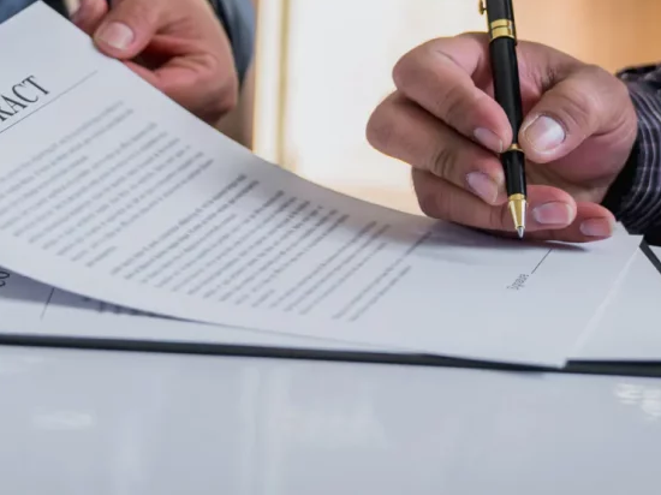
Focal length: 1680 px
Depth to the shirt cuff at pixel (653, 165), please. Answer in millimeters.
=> Approximately 769 mm.
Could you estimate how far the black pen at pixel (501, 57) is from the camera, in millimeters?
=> Approximately 680 mm.
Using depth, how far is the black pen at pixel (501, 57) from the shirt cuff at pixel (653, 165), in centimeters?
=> Approximately 12.3 cm.
